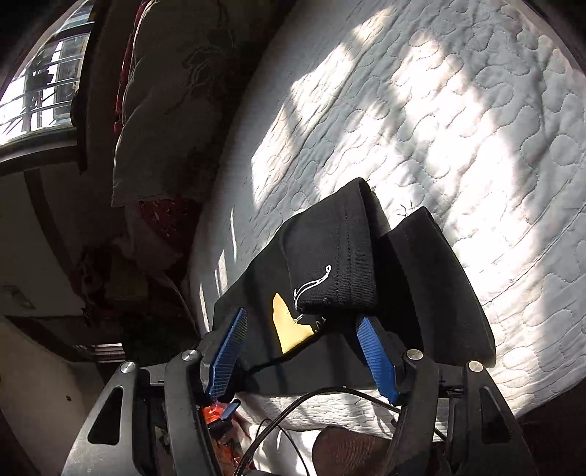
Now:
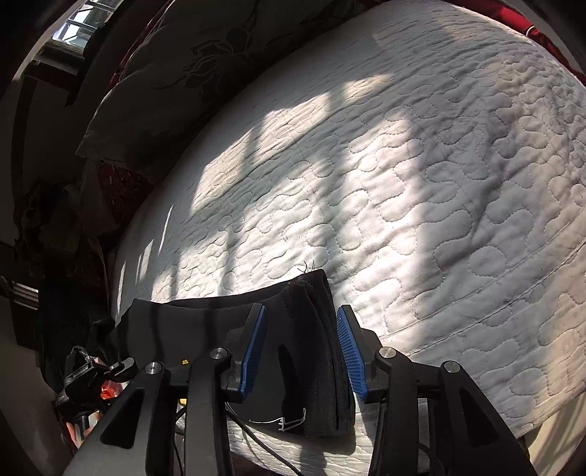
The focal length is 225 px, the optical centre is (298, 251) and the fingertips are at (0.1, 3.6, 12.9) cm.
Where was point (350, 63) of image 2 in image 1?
[344, 12]
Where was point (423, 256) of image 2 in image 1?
[513, 160]
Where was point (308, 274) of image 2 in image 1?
[410, 216]
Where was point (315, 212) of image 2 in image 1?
[391, 153]
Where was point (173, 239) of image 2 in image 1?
[247, 239]
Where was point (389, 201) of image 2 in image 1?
[458, 118]
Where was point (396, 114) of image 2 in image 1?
[419, 38]
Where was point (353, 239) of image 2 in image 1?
[441, 165]
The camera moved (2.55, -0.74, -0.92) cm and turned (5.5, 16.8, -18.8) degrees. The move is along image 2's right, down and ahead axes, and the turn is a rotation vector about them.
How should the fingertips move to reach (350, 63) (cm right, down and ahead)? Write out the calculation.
Match in image 1: (344, 12)
Lens distortion: too large to triangulate
Depth ≈ 18.1 cm
Right of the camera ≈ 5.8 cm
Down from the camera ≈ -21.0 cm
From the fingertips = (right, down, depth) − fingertips = (5.8, -21.0, 18.1) − (0.1, 3.6, 12.9) = (5.7, -24.6, 5.2) cm
Between the fingers? no
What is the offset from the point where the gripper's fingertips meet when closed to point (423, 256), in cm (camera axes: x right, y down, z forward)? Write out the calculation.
Match in image 1: (513, 160)
Lens distortion: too large to triangulate
Depth ≈ 11.0 cm
Right of the camera ≈ 6.8 cm
Down from the camera ≈ 0.3 cm
From the fingertips = (right, down, depth) − fingertips = (6.8, 0.3, 11.0) − (0.1, 3.6, 12.9) = (6.7, -3.3, -1.9) cm
Between the fingers? no
